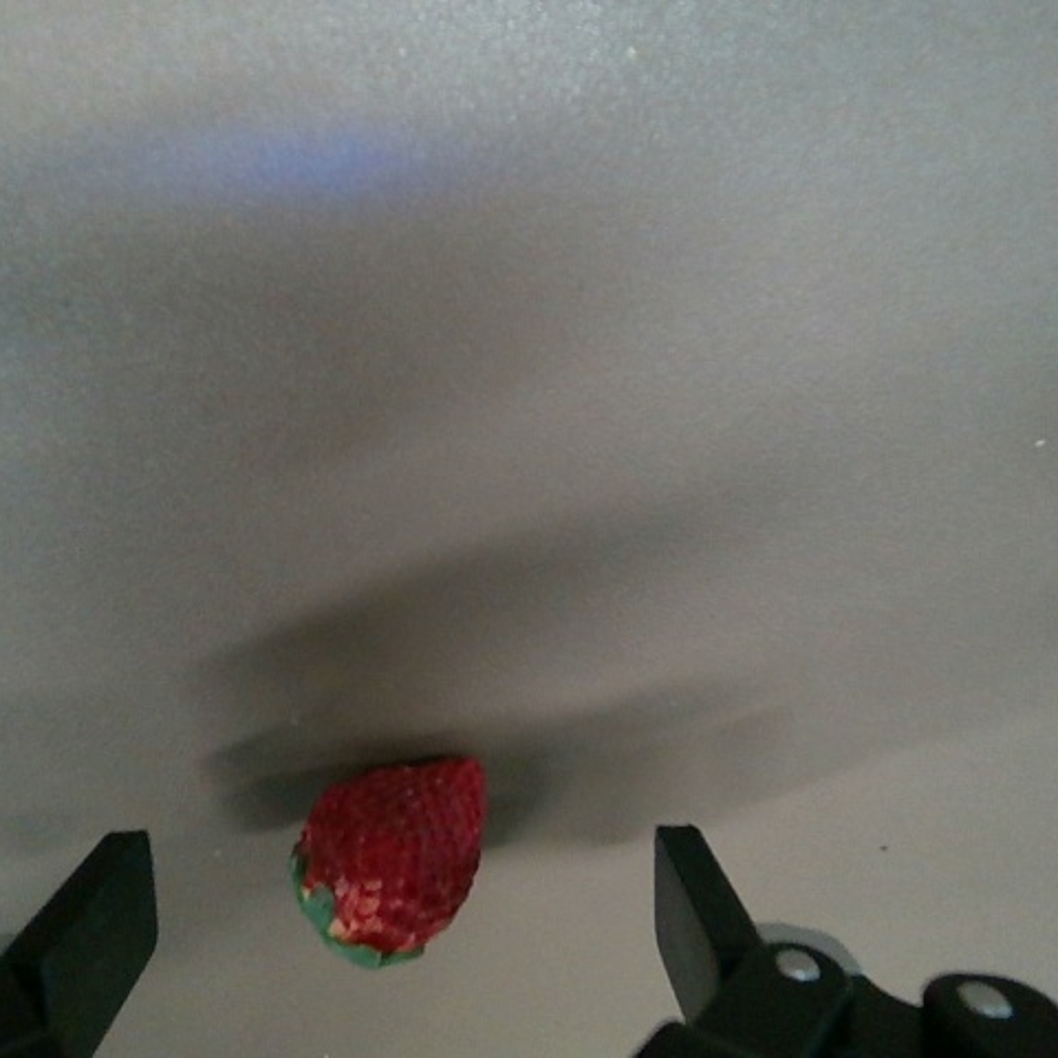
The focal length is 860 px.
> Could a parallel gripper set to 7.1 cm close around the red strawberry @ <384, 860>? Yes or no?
yes
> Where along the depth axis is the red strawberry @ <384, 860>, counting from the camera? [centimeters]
It's 14.5 cm away.
